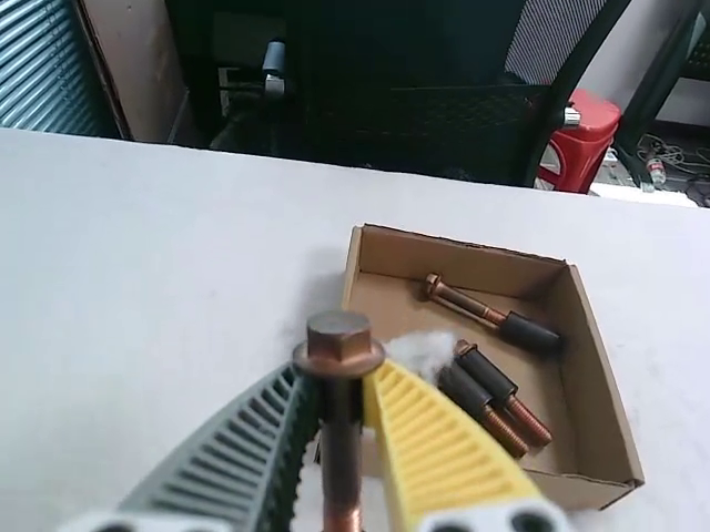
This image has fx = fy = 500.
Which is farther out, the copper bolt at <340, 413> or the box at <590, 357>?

box

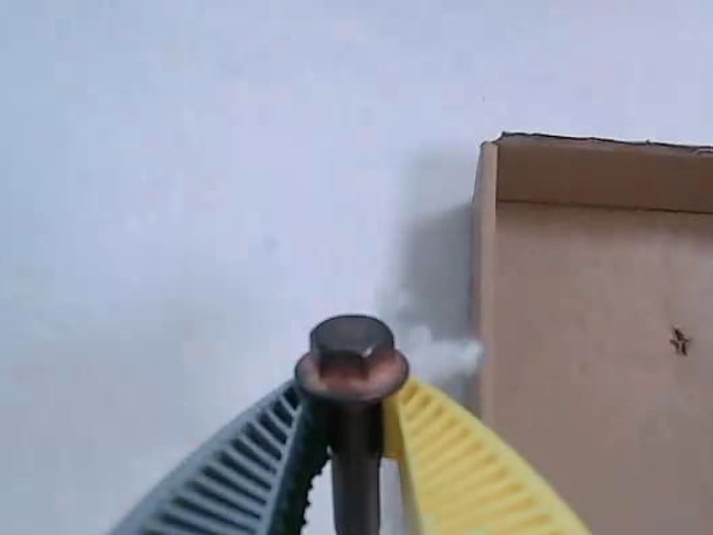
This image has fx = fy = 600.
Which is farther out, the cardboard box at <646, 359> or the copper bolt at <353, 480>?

cardboard box

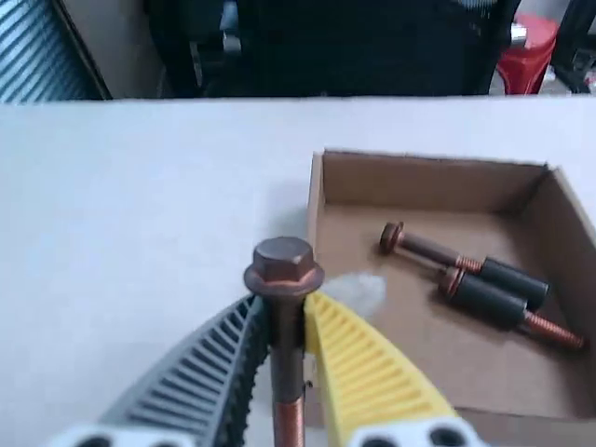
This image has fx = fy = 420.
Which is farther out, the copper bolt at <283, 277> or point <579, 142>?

point <579, 142>

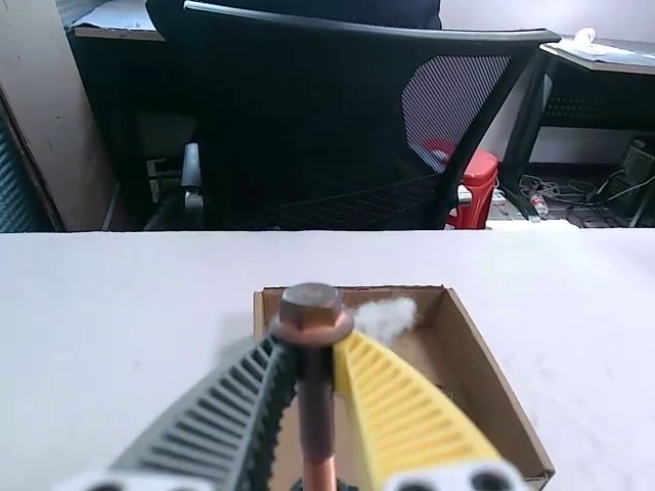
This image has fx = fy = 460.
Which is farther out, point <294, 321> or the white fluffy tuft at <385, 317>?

white fluffy tuft at <385, 317>

